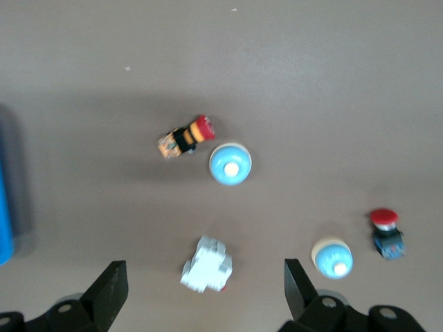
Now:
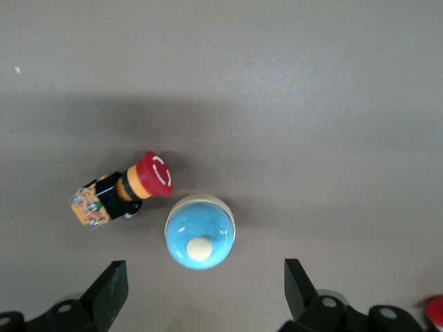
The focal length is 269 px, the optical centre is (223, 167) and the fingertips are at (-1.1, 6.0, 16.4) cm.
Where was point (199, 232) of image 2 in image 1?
[231, 161]
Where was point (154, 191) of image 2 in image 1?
[205, 137]
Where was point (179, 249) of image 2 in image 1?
[219, 170]
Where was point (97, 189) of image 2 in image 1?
[174, 135]
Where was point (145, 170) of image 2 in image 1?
[201, 124]
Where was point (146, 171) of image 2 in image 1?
[201, 125]
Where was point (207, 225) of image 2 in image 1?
[235, 157]
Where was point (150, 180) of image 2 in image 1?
[203, 130]
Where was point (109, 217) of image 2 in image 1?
[180, 152]
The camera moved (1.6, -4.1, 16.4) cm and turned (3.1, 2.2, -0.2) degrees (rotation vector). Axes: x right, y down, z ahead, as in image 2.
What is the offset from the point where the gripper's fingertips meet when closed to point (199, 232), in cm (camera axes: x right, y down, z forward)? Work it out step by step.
Match in image 1: (231, 161)
Lens distortion: small
Corrected for the turn = (231, 161) rotated by (-3.1, -2.2, 0.2) degrees = (221, 176)
Disparity in y = 176 - 232 = -56 px
Pixels from centre = 176 - 167 = 9 px
Depth = (focal length * move down - pixels from centre * move ahead) / disparity = (269 * (-4.1) - 9 * 16.4) / (-56) = (-1102.9 - 147.6) / (-56) = -1250.5 / (-56) = 22.3 cm
Right of the camera = (x - centre x) * depth / focal length = (199 - 223) * 22.3 / 269 = -2.0 cm
Down from the camera = (y - centre y) * depth / focal length = (232 - 167) * 22.3 / 269 = 5.4 cm
Offset = (right, down, depth) - fingertips = (-2.0, 5.4, 22.3) - (-1.1, 6.0, 16.4) = (-0.9, -0.6, 5.9) cm
Would the fingertips close on that exact spot? no
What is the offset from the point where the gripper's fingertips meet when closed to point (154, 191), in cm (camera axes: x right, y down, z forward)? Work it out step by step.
Match in image 1: (205, 137)
Lens distortion: small
Corrected for the turn = (205, 137) rotated by (-3.1, -2.2, 0.2) degrees = (195, 152)
Disparity in x = 195 - 154 = 41 px
Pixels from centre = 195 - 223 = -28 px
Depth = (focal length * move right - pixels from centre * move ahead) / disparity = (269 * 1.6 - (-28) * 16.4) / 41 = (430.4 - (-459.2)) / 41 = 889.6 / 41 = 21.7 cm
Right of the camera = (x - centre x) * depth / focal length = (154 - 223) * 21.7 / 269 = -5.6 cm
Down from the camera = (y - centre y) * depth / focal length = (191 - 167) * 21.7 / 269 = 1.9 cm
Offset = (right, down, depth) - fingertips = (-5.6, 1.9, 21.7) - (-1.1, 6.0, 16.4) = (-4.5, -4.1, 5.3) cm
Would the fingertips close on that exact spot? no
